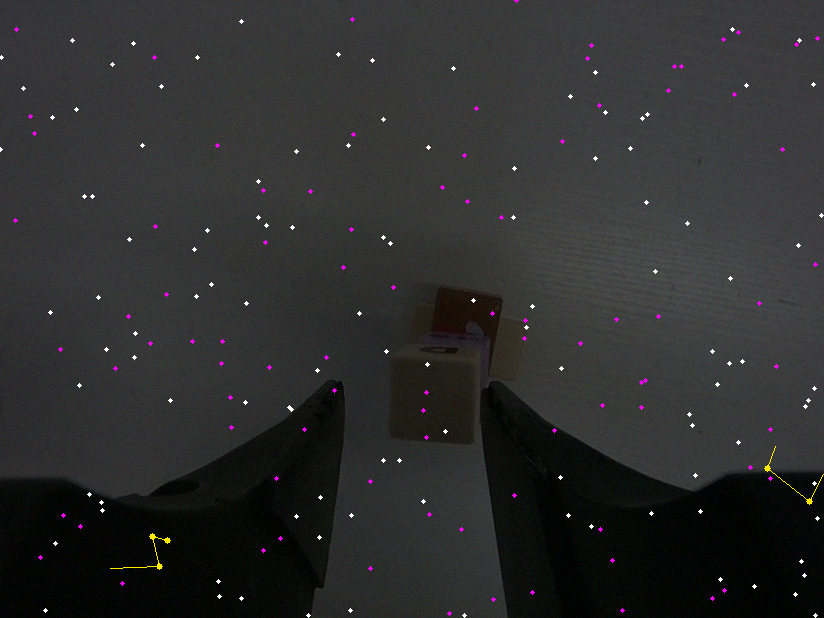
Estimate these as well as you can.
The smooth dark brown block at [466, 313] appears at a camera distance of 23 cm.
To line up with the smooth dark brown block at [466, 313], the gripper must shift right.
